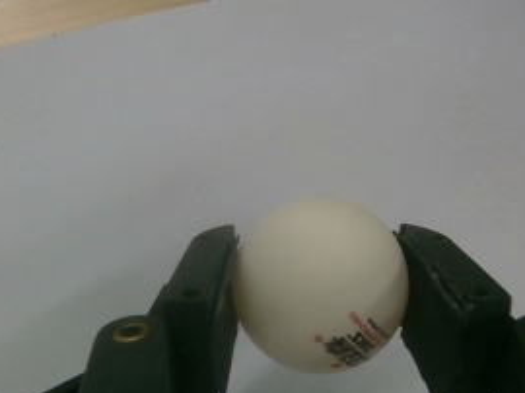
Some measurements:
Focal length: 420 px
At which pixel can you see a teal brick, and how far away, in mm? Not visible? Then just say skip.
skip

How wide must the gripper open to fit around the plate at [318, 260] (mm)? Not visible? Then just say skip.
skip

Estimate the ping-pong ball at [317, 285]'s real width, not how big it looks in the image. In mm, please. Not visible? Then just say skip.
About 31 mm.

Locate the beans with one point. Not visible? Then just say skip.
skip

